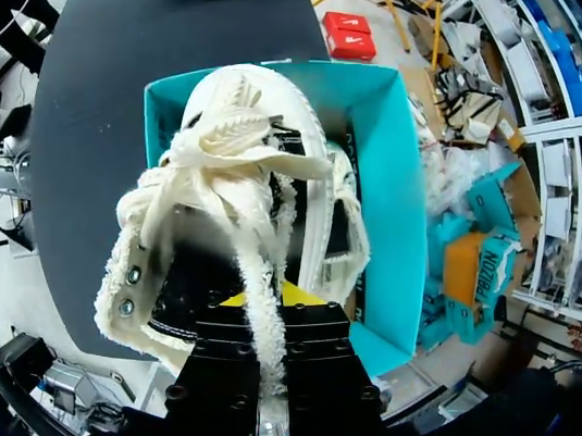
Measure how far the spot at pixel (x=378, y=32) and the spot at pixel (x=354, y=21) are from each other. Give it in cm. Approximately 28.2cm
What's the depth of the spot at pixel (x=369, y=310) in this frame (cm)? Approximately 36.3cm
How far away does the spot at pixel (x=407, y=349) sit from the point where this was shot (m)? Approximately 0.275m
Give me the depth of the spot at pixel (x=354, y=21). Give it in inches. Approximately 39.3in
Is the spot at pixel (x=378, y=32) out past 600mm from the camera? Yes
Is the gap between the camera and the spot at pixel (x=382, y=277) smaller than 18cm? No
